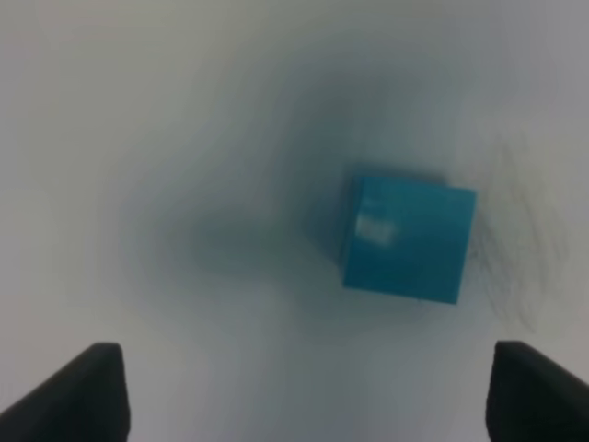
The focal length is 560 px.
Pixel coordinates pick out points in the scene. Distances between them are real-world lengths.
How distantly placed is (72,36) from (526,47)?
172mm

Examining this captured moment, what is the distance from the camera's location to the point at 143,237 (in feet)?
0.703

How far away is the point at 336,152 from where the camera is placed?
0.213 m

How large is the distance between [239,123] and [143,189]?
45 millimetres

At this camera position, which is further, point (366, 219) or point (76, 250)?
point (76, 250)

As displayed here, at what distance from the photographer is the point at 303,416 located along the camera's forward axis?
0.211 m

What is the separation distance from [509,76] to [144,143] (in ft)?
0.458

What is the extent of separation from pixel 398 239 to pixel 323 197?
43 millimetres

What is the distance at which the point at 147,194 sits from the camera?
0.704 ft

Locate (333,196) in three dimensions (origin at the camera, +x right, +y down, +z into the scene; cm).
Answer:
(1.5, -0.8, 21.2)

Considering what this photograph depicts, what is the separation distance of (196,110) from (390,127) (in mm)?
74

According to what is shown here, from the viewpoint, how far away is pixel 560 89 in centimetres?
21.0

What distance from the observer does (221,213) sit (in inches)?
8.41

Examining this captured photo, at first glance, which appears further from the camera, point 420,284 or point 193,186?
point 193,186

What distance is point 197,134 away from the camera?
0.703ft

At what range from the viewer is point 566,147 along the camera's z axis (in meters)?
0.210

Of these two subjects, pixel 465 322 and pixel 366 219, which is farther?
pixel 465 322

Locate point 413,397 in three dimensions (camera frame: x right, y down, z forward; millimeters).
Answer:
(45, 67, 210)

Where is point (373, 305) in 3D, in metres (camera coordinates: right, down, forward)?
(0.030, 0.033, 0.211)

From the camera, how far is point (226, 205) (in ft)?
0.700

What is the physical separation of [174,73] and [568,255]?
0.163 m
